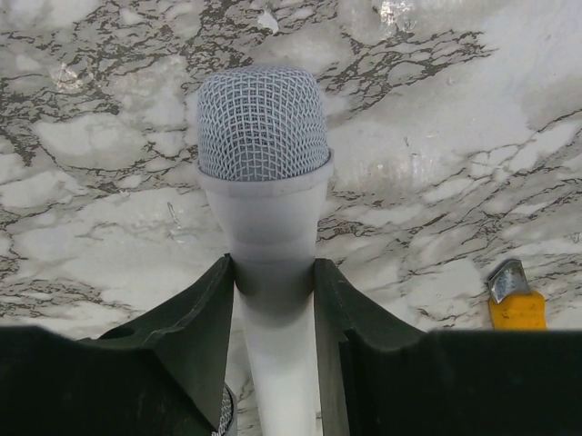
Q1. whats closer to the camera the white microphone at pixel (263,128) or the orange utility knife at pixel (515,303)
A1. white microphone

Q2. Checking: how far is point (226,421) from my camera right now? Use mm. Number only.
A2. 175

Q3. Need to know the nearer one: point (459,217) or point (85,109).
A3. point (85,109)

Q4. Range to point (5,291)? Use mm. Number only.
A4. 166

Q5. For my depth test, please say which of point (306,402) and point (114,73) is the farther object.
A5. point (306,402)

